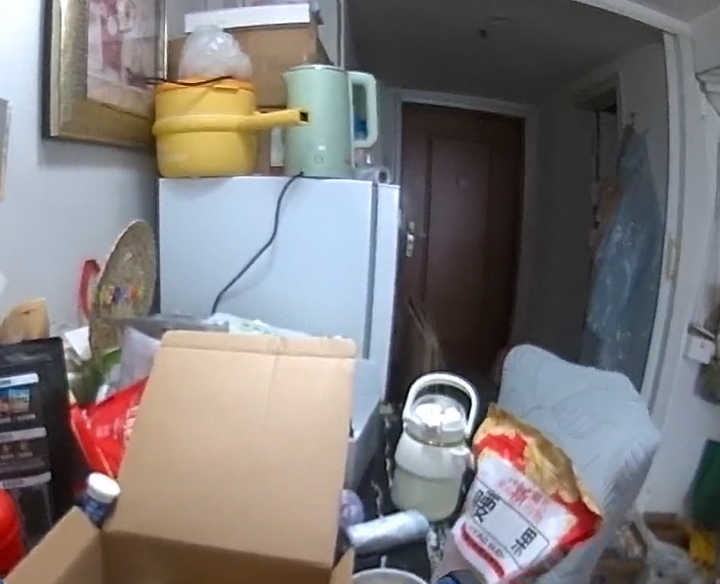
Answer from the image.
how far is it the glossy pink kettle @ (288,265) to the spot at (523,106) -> Can't see any glossy pink kettle
